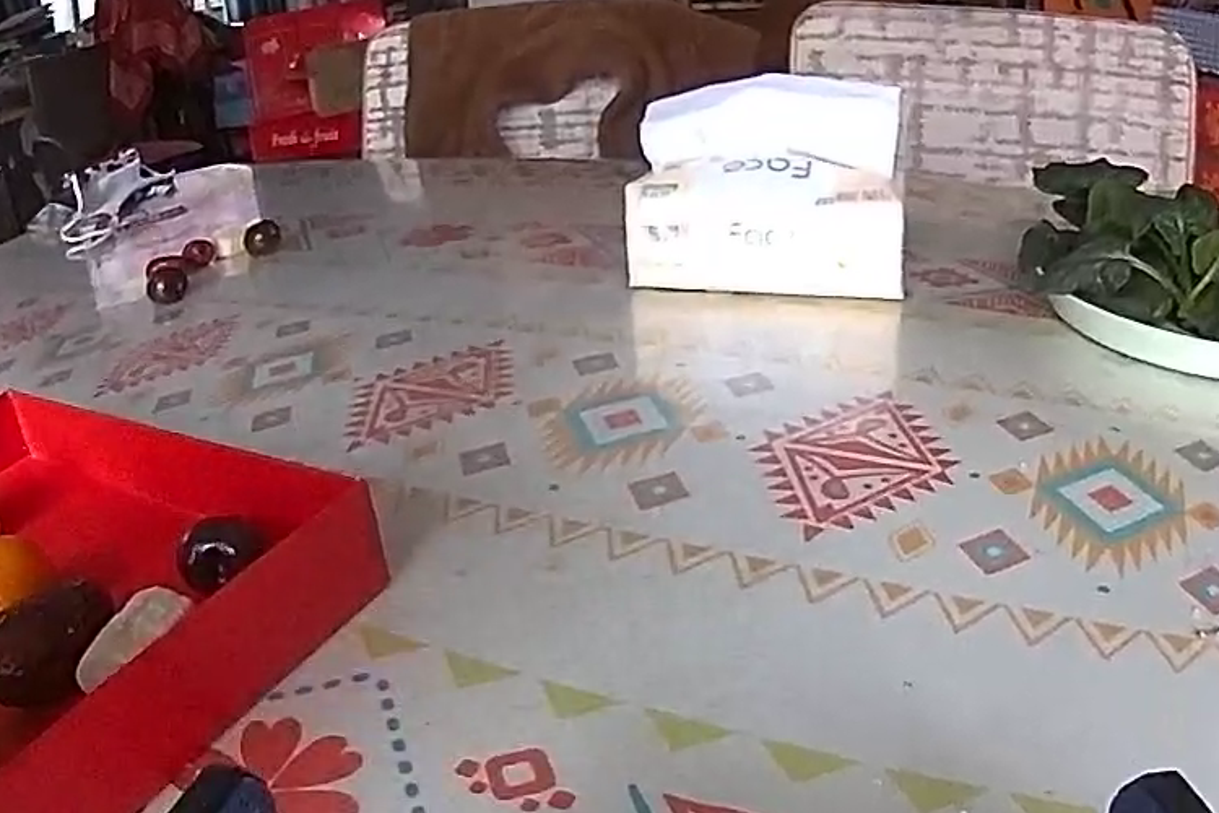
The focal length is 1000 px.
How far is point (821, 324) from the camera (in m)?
0.465
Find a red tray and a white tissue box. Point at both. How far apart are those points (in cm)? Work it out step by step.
Red tray: pixel (104, 496), depth ≈ 34.9 cm
White tissue box: pixel (727, 225), depth ≈ 48.0 cm
Offset in the image plane ≈ 28.4 cm
Depth offset = 48.0 − 34.9 = 13.1 cm
Distance = √(offset in the image plane² + depth offset²) = √(28.4² + 13.1²) = 31.3 cm
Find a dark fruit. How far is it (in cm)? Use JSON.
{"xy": [221, 547], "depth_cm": 28.2}
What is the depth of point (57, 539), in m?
0.323
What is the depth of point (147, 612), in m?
0.238
